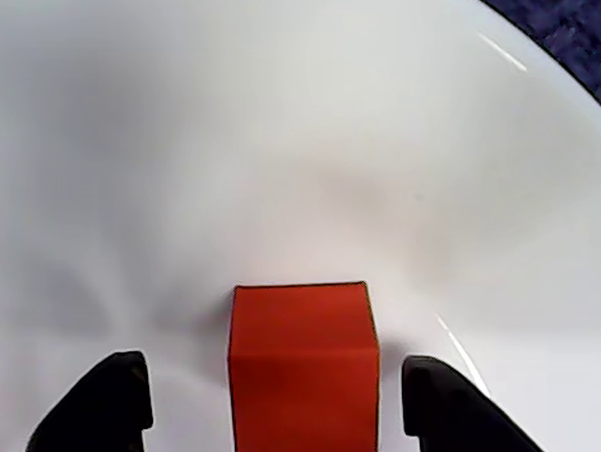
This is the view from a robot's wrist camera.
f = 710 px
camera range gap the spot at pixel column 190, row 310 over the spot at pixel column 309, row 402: 2.3 cm
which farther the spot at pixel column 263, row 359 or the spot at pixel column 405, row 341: the spot at pixel column 405, row 341
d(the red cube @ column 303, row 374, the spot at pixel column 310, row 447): 1.2 cm
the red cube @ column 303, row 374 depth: 9.5 cm
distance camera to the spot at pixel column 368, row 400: 9.6 cm
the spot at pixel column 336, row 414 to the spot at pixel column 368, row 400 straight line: 0.5 cm
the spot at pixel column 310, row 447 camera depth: 9.8 cm
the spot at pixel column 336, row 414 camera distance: 9.6 cm
